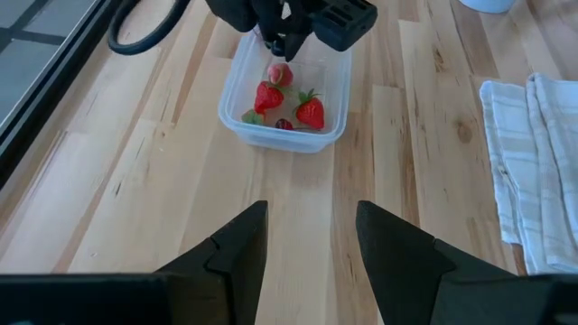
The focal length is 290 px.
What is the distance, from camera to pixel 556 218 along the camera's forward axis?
0.28 meters

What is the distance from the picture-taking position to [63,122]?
1.020ft

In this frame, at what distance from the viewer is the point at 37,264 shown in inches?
9.62

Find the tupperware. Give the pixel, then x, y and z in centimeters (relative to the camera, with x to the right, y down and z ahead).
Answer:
(288,101), at (-0.3, -7.4, 33.8)

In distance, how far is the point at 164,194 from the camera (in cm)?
28.1

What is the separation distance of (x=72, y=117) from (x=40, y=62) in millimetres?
1481

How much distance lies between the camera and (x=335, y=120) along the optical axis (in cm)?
33.0

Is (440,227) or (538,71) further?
(538,71)

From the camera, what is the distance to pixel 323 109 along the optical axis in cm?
33.8

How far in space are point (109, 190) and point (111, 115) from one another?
9.3 cm

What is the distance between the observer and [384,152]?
31.9 centimetres

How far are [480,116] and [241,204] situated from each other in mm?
302

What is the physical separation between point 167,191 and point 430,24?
427 millimetres

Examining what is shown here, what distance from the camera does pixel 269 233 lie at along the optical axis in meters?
0.27

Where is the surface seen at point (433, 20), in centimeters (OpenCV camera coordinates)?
(21.3, -21.8, 43.5)

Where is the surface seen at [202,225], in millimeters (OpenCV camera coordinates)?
(-81, 55, 269)

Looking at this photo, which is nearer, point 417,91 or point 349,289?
point 349,289
